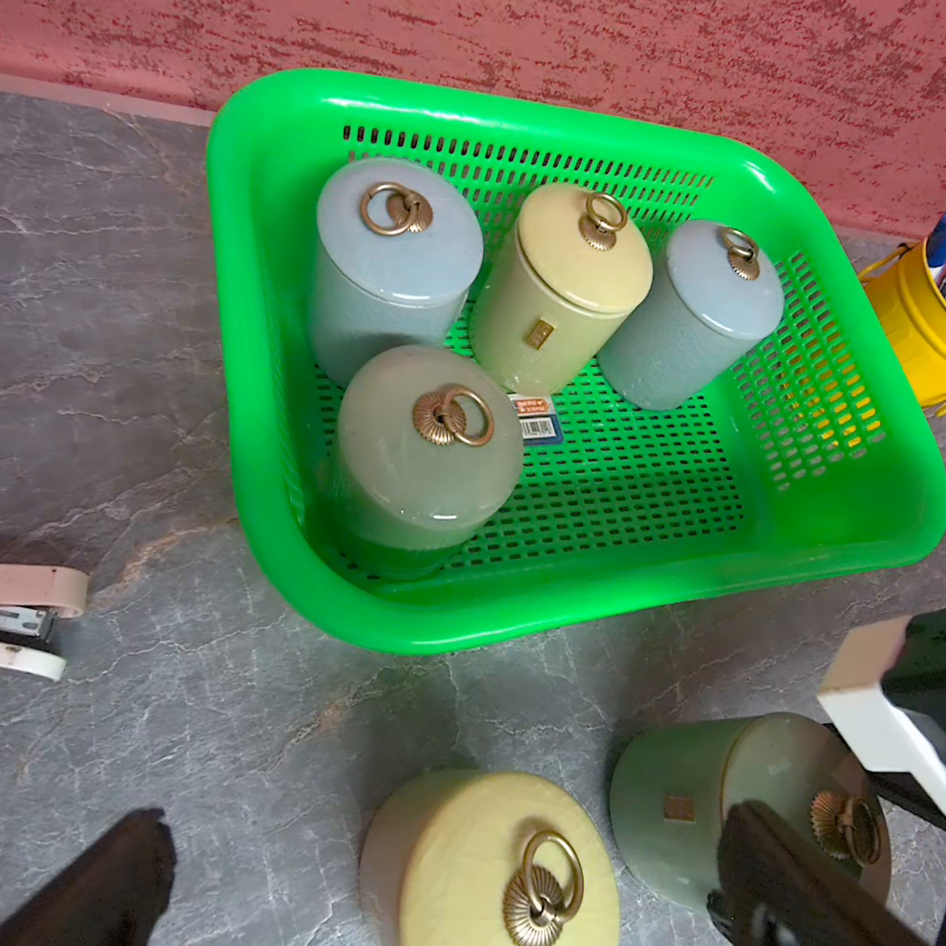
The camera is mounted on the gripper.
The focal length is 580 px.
**gripper pushed 10 in where it points... still short of the basket at (519,619)? Return a boolean.**
False

**In the left-right direction, how far is the basket at (519,619) from the fingers?**
1.1 in right.

